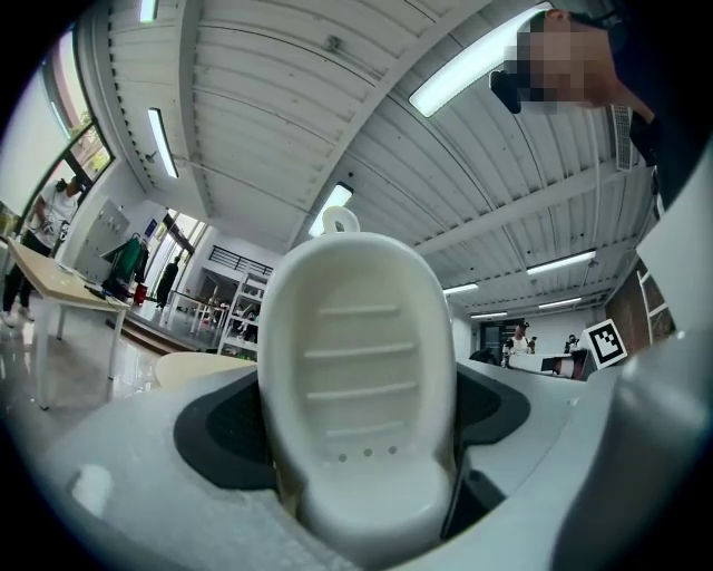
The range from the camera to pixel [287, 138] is 1.388 meters.
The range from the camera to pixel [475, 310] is 4.967 meters.
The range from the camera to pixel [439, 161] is 1.380 meters.
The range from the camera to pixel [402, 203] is 2.035 meters.
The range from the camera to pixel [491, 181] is 1.370 meters.
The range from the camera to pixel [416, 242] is 2.741 meters.
